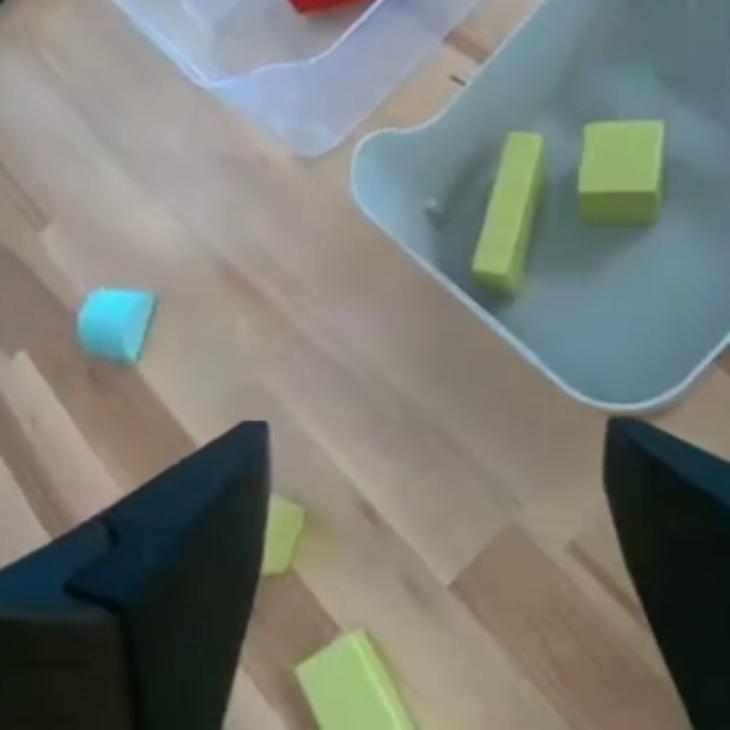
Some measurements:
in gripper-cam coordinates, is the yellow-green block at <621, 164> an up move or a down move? Up.
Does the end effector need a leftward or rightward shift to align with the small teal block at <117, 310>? Left.
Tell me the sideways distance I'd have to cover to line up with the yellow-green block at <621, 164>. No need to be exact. Right by 0.08 metres.
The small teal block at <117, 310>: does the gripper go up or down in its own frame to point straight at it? Down.
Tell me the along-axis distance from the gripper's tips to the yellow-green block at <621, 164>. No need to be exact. About 0.19 metres.
